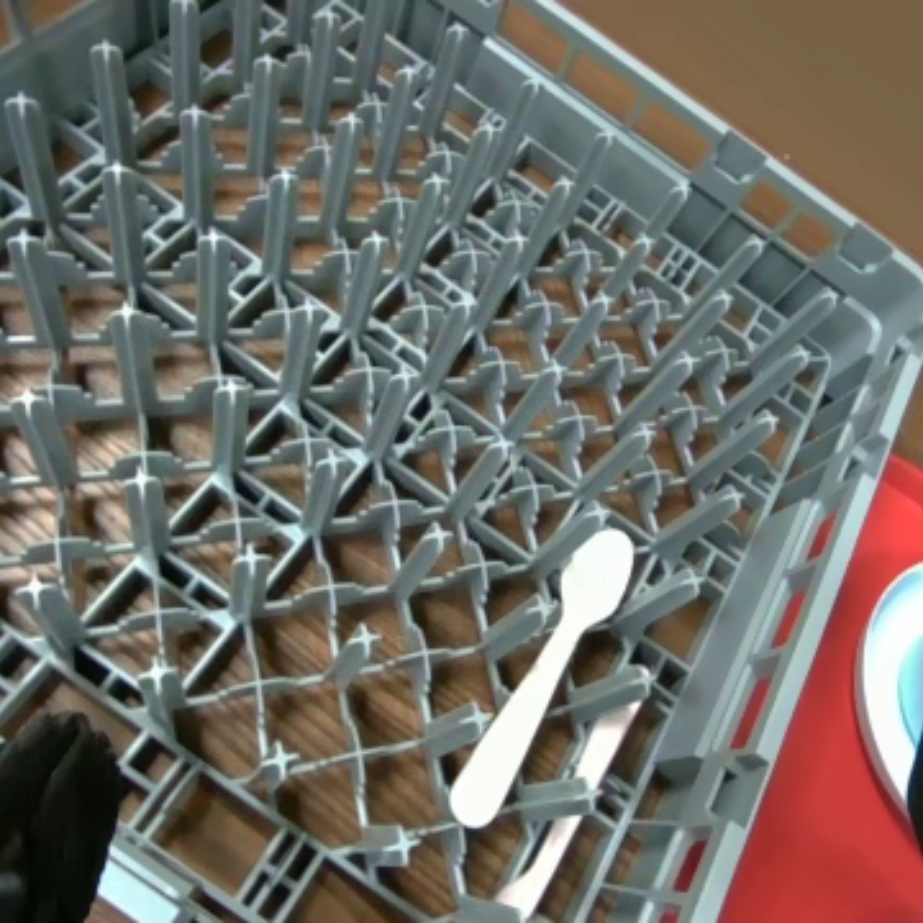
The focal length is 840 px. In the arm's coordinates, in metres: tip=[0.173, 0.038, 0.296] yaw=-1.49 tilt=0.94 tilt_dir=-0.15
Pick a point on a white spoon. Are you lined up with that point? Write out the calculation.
White spoon: at (552, 673)
Where the gripper would land if lowered straight down: (297, 830)
Offset right in the image ≈ 0.104 m
Offset up in the image ≈ 0.068 m
Image right, in the arm's axes = (cos(yaw), sin(yaw)) = (cos(-1.49), sin(-1.49)) = (0.081, -0.997)
Image up, in the arm's axes = (-sin(yaw), cos(yaw)) = (0.997, 0.081)
Move = offset right × image right + offset up × image up = 0.104 × (0.081, -0.997) + 0.068 × (0.997, 0.081) = (0.076, -0.098) m
Goal = tip + move = (0.173, 0.038) + (0.076, -0.098) = (0.249, -0.060) m
Distance to move = √(0.076² + (-0.098)²) = 0.124 m
Lined up (within 0.02 m)? 0.124 ≥ 0.02, so no
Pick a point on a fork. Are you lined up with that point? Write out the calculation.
Fork: at (596, 765)
Where the gripper would land if lowered straight down: (297, 830)
Offset right in the image ≈ 0.126 m
Offset up in the image ≈ 0.029 m
Image right, in the arm's axes = (cos(yaw), sin(yaw)) = (cos(-1.49), sin(-1.49)) = (0.081, -0.997)
Image up, in the arm's axes = (-sin(yaw), cos(yaw)) = (0.997, 0.081)
Move = offset right × image right + offset up × image up = 0.126 × (0.081, -0.997) + 0.029 × (0.997, 0.081) = (0.039, -0.123) m
Goal = tip + move = (0.173, 0.038) + (0.039, -0.123) = (0.212, -0.085) m
Distance to move = √(0.039² + (-0.123)²) = 0.129 m
Lined up (within 0.02 m)? 0.129 ≥ 0.02, so no
